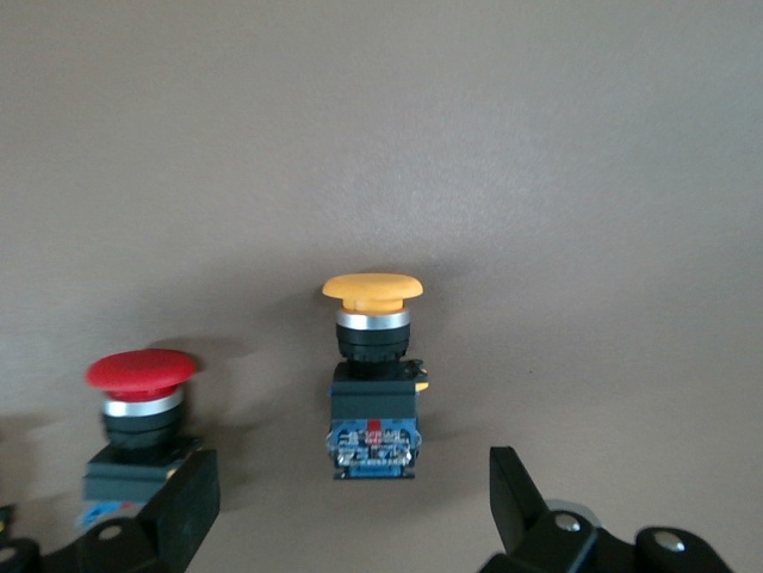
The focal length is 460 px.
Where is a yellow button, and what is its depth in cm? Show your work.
Location: (366, 293)
Endpoints: (324, 294), (420, 294)
Size in pixels = 420 − 324 = 96 px
True size ≈ 3.9 cm
Distance = focal length × true size / size in pixels = 460 × 3.9 / 96 = 18.7 cm
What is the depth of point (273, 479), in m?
0.209
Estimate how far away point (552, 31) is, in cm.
19.5
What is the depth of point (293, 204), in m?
0.200
